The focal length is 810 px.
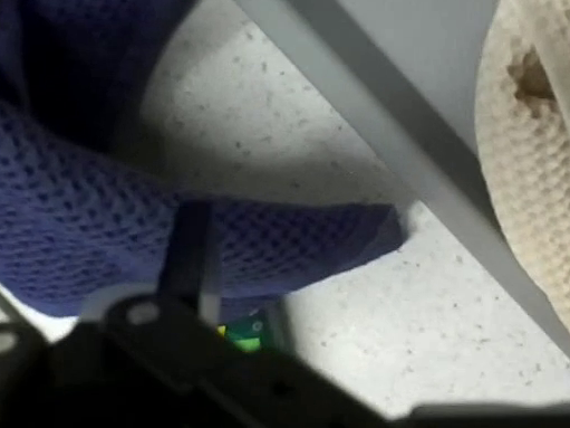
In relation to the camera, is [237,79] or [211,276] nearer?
[211,276]

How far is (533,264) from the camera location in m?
0.252

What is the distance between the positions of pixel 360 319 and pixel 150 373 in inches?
8.47

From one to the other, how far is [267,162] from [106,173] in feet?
0.273

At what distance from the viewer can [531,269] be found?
0.836 feet

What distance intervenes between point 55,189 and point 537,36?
5.13 inches

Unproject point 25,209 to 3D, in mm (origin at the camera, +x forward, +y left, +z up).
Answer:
(211, 67, 1)

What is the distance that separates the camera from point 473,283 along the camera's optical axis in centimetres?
29.9

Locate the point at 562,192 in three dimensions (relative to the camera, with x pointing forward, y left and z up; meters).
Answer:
(0.227, -0.077, 0.006)

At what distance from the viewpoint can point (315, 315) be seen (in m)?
0.313

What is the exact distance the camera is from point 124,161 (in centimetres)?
28.8

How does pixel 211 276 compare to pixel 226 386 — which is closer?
pixel 226 386

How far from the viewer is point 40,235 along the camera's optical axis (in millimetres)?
233

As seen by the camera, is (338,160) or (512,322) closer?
(338,160)

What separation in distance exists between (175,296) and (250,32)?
15.8 cm

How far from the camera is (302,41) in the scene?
0.790 feet

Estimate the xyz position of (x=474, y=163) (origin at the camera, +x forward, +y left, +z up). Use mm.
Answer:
(268, -62, 17)

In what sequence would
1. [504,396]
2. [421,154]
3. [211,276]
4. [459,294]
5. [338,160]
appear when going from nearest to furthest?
1. [211,276]
2. [421,154]
3. [338,160]
4. [459,294]
5. [504,396]

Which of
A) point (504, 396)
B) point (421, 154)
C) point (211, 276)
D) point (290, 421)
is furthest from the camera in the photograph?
point (504, 396)

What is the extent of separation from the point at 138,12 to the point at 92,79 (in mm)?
29

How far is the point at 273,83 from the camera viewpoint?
0.879ft

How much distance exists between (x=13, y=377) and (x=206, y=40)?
7.06 inches

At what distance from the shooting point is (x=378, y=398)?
13.00 inches
